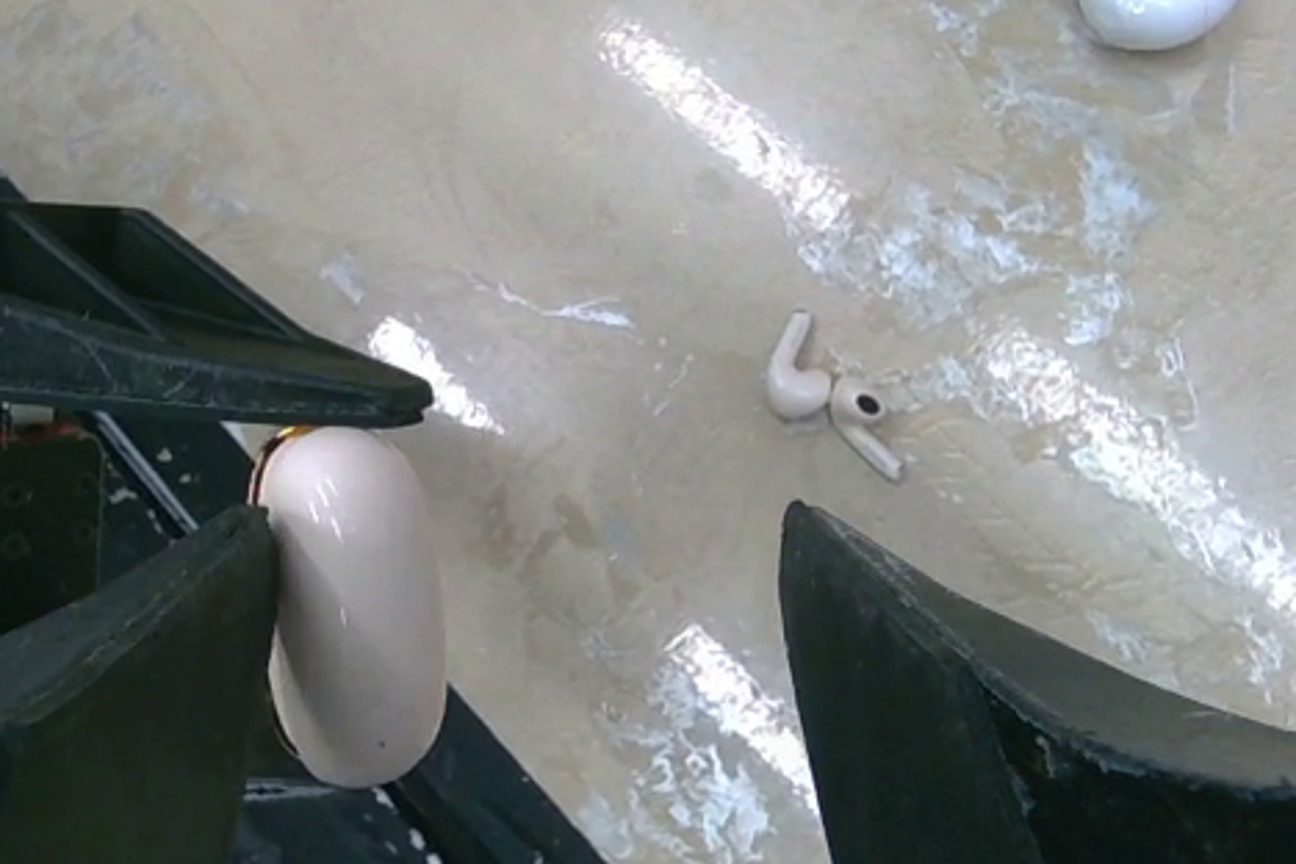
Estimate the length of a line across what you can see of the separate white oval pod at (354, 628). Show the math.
True size ≈ 5.1 cm
Endpoints: (336, 430), (369, 783)
Apparent size = √((369 − 336)² + (783 − 430)²) = 355 px
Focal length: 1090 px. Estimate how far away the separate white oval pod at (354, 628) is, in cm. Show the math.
Depth = focal length × true size / apparent size = 1090 × 5.1 / 355 = 15.7 cm
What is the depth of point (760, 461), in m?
0.323
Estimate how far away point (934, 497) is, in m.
0.306
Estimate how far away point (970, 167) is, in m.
0.311
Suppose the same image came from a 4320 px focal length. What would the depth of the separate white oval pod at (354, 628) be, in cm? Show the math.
Depth = focal length × true size / apparent size = 4320 × 5.1 / 355 = 62.1 cm
